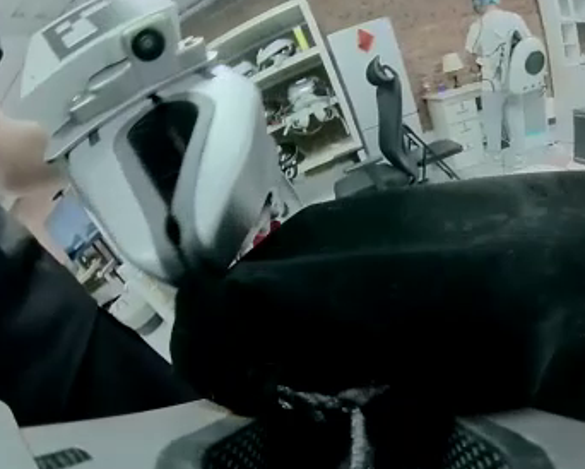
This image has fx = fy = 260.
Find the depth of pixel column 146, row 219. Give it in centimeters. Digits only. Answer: 8
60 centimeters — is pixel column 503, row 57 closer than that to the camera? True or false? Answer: false
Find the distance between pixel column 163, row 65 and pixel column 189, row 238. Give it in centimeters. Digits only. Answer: 11
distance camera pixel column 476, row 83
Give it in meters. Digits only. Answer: 2.17
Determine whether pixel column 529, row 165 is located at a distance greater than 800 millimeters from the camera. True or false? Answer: true
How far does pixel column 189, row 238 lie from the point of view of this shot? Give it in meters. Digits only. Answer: 0.07
